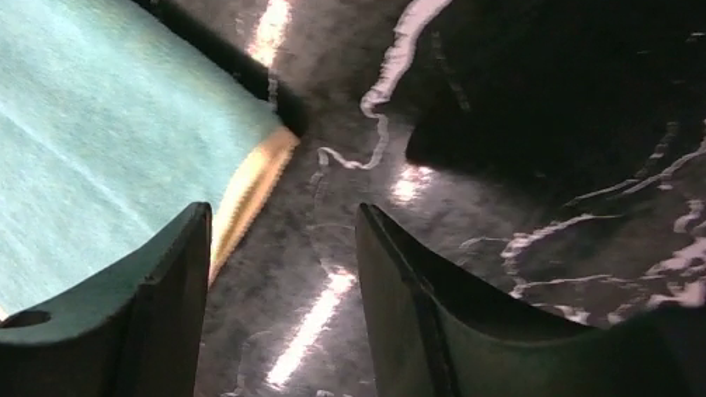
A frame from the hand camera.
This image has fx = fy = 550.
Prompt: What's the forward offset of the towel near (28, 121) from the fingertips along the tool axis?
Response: Around 7.5 cm to go.

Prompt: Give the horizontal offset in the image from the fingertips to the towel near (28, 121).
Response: From here, 10.8 cm left.

